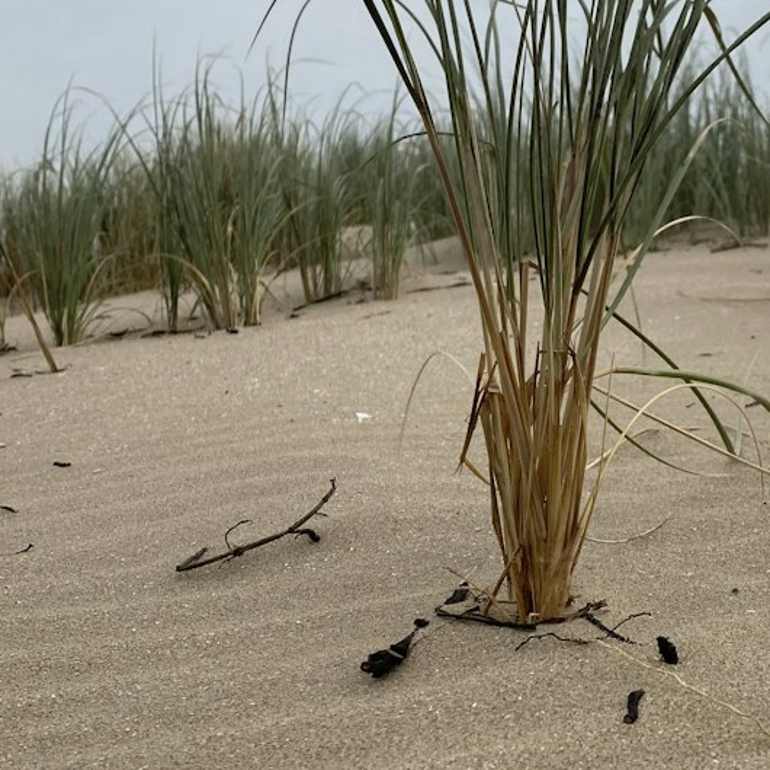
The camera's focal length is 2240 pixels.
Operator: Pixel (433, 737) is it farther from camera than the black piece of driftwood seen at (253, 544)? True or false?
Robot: False
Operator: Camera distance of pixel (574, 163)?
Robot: 137 centimeters
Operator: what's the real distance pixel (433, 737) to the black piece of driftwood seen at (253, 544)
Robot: 37 centimeters
